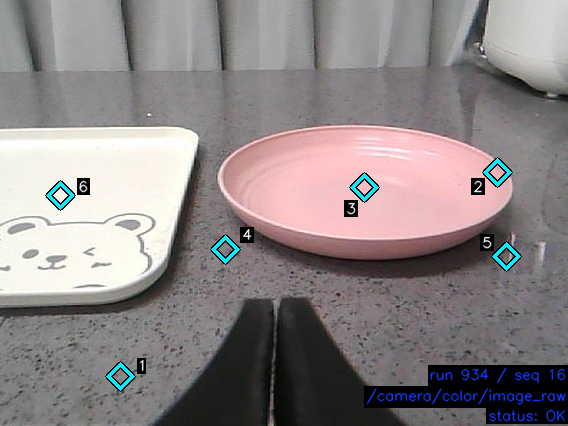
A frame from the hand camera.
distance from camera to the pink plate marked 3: 44.8 cm.
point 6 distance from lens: 44.5 cm.
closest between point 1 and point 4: Point 1.
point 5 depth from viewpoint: 37.0 cm.
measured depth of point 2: 42.0 cm.
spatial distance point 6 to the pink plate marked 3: 22.3 cm.
